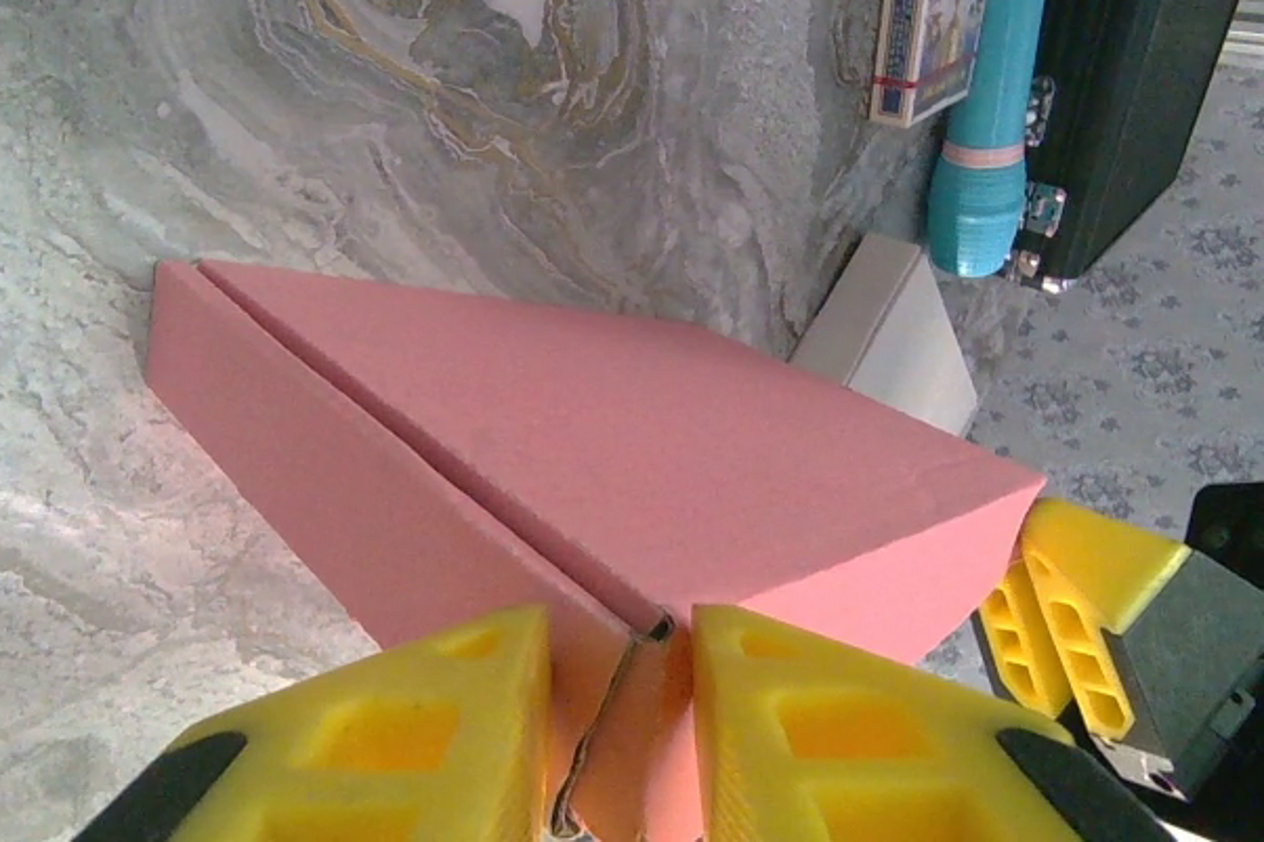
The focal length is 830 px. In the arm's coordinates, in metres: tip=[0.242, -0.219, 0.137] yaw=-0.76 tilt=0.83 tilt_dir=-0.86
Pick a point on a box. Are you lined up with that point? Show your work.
Box: pixel (462, 458)
Spot straight below the gripper: (560, 609)
Gap right in the image ≈ 0.005 m (as if seen from straight overhead; perspective puts the point's pixel left of the landing spot)
Gap up in the image ≈ 0.006 m
Image right, in the arm's axes = (cos(yaw), sin(yaw)) = (cos(-0.76), sin(-0.76)) = (0.725, -0.689)
Image up, in the arm's axes = (-sin(yaw), cos(yaw)) = (0.689, 0.725)
Move = gap right * image right + gap up * image up = 0.005 * (0.725, -0.689) + 0.006 * (0.689, 0.725) = (0.008, 0.001) m
New position = tip + move = (0.242, -0.219) + (0.008, 0.001) = (0.250, -0.218) m
Length of the move = sqrt(0.008^2 + 0.001^2) = 0.008 m
Lined up (within 0.02 m)? 0.008 < 0.02, so yes
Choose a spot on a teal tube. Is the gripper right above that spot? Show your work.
Teal tube: pixel (977, 192)
Spot straight below the gripper: (560, 609)
Gap right in the image ≈ 0.351 m
Gap up in the image ≈ -0.059 m (as if seen from straight overhead; perspective puts the point's pixel above the landing spot)
Image right, in the arm's axes = (cos(yaw), sin(yaw)) = (cos(-0.76), sin(-0.76)) = (0.725, -0.689)
Image up, in the arm's axes = (-sin(yaw), cos(yaw)) = (0.689, 0.725)
Move = gap right * image right + gap up * image up = 0.351 * (0.725, -0.689) + (-0.059) * (0.689, 0.725) = (0.214, -0.285) m
New position = tip + move = (0.242, -0.219) + (0.214, -0.285) = (0.456, -0.504) m
Length of the move = sqrt(0.214^2 + (-0.285)^2) = 0.356 m
Lined up (within 0.02 m)? 0.356 >= 0.02, so no
